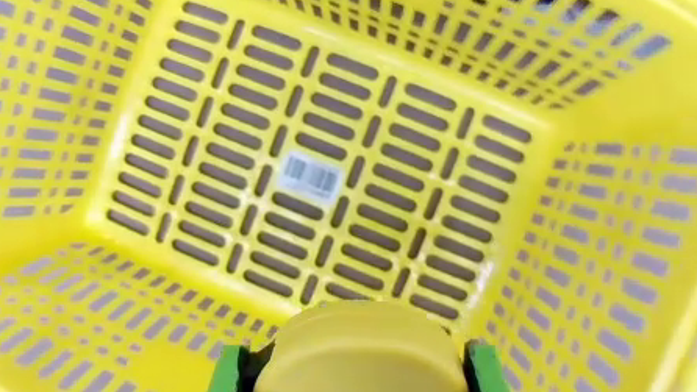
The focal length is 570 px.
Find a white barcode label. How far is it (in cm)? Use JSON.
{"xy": [311, 171], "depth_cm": 36.2}
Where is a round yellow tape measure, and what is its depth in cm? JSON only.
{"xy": [355, 389], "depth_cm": 12.0}
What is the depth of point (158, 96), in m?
0.36
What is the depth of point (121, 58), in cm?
34.2
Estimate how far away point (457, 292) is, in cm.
36.4
